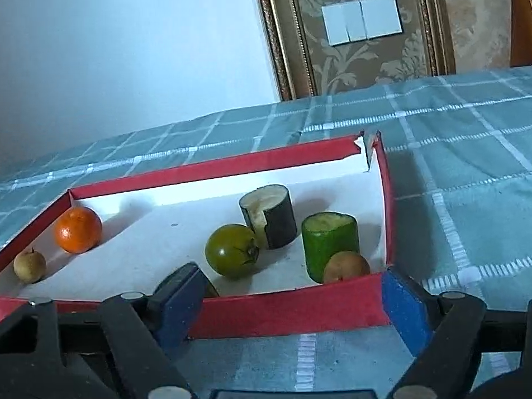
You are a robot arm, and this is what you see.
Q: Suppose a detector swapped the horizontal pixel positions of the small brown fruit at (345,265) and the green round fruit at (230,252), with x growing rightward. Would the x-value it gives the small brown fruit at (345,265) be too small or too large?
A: too small
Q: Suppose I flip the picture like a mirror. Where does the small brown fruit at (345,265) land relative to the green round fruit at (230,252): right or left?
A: left
